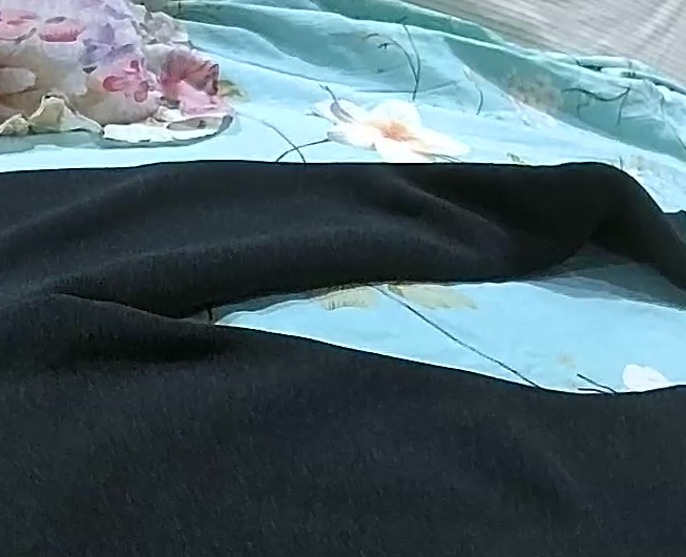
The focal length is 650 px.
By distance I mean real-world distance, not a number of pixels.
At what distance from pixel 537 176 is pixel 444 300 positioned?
0.096m

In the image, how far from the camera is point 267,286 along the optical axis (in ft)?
0.942

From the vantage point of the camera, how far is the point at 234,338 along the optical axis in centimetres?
23.9

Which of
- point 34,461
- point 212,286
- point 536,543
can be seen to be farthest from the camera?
point 212,286

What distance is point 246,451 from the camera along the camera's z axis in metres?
0.199

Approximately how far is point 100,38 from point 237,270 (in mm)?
258

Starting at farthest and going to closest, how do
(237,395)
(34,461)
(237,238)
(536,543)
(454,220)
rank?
1. (454,220)
2. (237,238)
3. (237,395)
4. (536,543)
5. (34,461)

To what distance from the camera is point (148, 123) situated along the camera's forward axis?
44.3cm

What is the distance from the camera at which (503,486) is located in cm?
21.3

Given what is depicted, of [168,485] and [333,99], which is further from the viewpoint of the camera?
[333,99]

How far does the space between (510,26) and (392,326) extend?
52.8 cm

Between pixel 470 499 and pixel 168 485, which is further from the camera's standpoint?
pixel 470 499

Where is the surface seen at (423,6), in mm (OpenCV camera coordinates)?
(99, -284, 637)

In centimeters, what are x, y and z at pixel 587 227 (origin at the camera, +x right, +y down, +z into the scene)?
(14.3, -3.6, 36.0)

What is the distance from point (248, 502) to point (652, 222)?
28.9 cm

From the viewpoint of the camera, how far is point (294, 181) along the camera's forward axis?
36.3cm

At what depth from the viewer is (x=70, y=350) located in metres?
0.215

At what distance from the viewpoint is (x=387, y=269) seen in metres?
0.320

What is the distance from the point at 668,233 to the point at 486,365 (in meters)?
0.162

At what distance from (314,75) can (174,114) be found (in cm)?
15.4

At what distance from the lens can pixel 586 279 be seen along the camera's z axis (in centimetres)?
36.8

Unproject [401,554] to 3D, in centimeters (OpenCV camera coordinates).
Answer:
(2.0, 7.9, 18.0)

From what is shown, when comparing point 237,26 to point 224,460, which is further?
point 237,26
